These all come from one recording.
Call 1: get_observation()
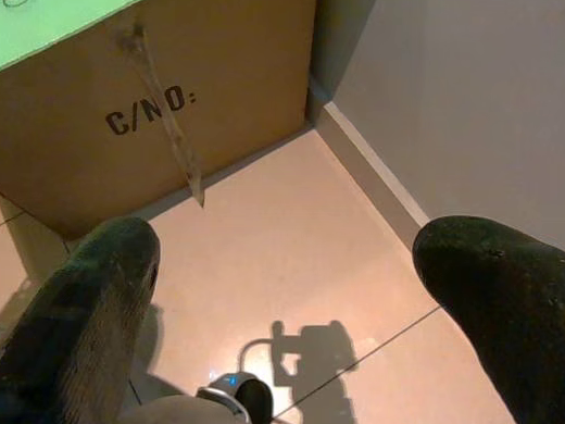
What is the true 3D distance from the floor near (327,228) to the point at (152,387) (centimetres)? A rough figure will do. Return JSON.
{"estimate_cm": 39}
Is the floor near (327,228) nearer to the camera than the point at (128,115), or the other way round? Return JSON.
{"estimate": "point at (128,115)"}
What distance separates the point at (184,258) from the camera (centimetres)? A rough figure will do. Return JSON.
{"estimate_cm": 77}
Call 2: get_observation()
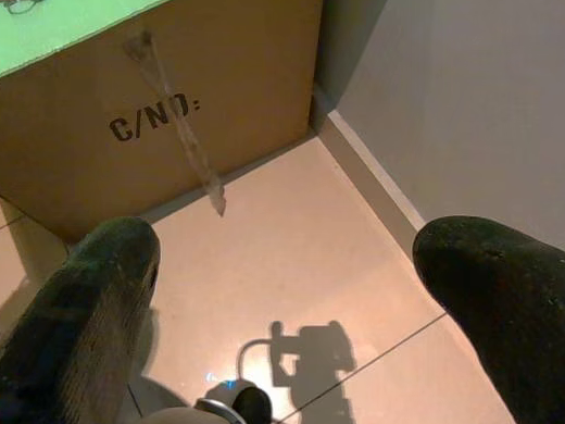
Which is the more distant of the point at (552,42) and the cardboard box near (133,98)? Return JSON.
{"estimate": "cardboard box near (133,98)"}
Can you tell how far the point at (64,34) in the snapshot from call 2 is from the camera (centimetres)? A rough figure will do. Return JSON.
{"estimate_cm": 32}
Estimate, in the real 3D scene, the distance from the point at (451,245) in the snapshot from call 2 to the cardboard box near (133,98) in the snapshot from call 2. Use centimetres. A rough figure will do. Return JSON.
{"estimate_cm": 47}
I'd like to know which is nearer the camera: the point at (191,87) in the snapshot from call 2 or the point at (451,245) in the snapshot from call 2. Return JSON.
{"estimate": "point at (451,245) in the snapshot from call 2"}
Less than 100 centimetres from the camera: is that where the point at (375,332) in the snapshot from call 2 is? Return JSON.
{"estimate": true}
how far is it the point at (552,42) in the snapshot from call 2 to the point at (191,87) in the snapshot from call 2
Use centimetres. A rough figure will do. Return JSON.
{"estimate_cm": 37}
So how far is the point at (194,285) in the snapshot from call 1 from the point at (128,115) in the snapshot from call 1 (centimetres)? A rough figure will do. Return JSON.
{"estimate_cm": 33}
